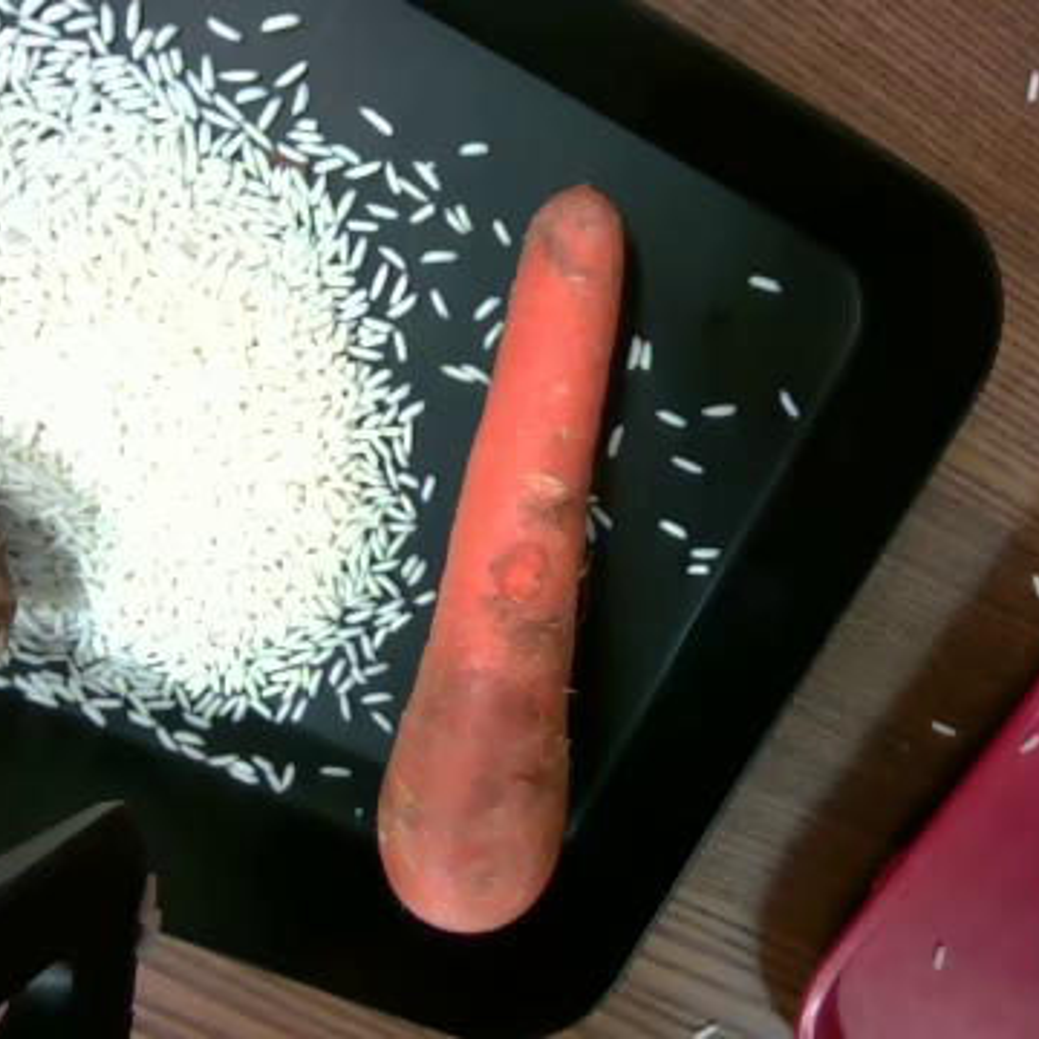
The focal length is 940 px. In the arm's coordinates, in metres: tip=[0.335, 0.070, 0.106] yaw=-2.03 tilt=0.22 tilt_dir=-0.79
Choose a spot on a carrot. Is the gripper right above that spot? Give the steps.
Carrot: at (523, 549)
Going straight down, the gripper lands at: (572, 579)
Gap right in the image ≈ -0.009 m
Gap up in the image ≈ 0.007 m
Image right, in the arm's axes = (cos(yaw), sin(yaw)) = (cos(-2.03), sin(-2.03)) = (-0.443, -0.896)
Image up, in the arm's axes = (-sin(yaw), cos(yaw)) = (0.896, -0.443)
Move = gap right × image right + gap up × image up = -0.009 × (-0.443, -0.896) + 0.007 × (0.896, -0.443) = (0.010, 0.005) m
Target = tip + move = (0.335, 0.070) + (0.010, 0.005) = (0.345, 0.075) m
Distance to move = √(0.010² + 0.005²) = 0.011 m
Lined up (within 0.02 m)? 0.011 < 0.02, so yes
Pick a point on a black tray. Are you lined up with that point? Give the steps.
Black tray: at (844, 261)
Going straight down, the gripper lands at: (572, 579)
Gap right in the image ≈ 0.056 m
Gap up in the image ≈ 0.062 m
Image right, in the arm's axes = (cos(yaw), sin(yaw)) = (cos(-2.03), sin(-2.03)) = (-0.443, -0.896)
Image up, in the arm's axes = (-sin(yaw), cos(yaw)) = (0.896, -0.443)
Move = gap right × image right + gap up × image up = 0.056 × (-0.443, -0.896) + 0.062 × (0.896, -0.443) = (0.031, -0.078) m
Target = tip + move = (0.335, 0.070) + (0.031, -0.078) = (0.366, -0.008) m
Distance to move = √(0.031² + (-0.078)²) = 0.084 m
Lined up (within 0.02 m)? 0.084 ≥ 0.02, so no
